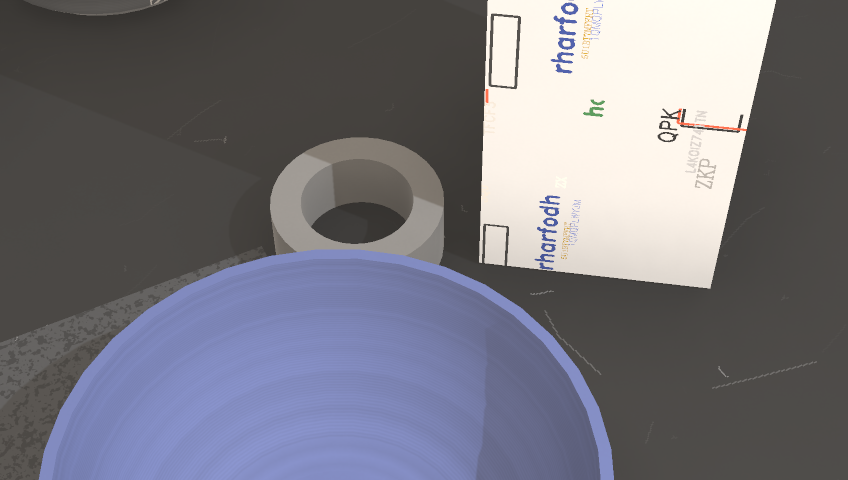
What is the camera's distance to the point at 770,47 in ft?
1.60

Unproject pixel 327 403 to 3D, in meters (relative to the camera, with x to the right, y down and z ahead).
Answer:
(-0.025, 0.043, 0.389)

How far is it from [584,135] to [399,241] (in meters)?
0.06

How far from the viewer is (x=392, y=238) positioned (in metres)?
0.41

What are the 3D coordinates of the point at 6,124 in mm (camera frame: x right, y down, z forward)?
(-131, -36, 469)

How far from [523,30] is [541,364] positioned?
3.18 inches

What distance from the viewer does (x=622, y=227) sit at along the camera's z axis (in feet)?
1.34

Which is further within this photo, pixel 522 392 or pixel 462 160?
pixel 462 160

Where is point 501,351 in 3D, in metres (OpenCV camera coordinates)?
(0.019, 0.028, 0.371)

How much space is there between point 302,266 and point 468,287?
42 mm

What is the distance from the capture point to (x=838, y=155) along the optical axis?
45.8 cm

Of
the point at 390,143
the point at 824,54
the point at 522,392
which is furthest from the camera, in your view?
the point at 824,54

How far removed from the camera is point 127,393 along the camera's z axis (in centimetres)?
36.3

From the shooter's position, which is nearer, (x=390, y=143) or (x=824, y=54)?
(x=390, y=143)

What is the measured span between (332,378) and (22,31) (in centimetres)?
18.7

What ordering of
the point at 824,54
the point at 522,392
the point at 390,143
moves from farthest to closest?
the point at 824,54 > the point at 390,143 > the point at 522,392

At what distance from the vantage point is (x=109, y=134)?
0.47 m

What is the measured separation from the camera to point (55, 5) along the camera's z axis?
19.37 inches

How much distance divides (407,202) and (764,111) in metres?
0.12

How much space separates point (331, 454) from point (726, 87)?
0.448 feet

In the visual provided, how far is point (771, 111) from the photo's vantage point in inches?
18.51

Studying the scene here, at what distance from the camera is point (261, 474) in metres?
0.38
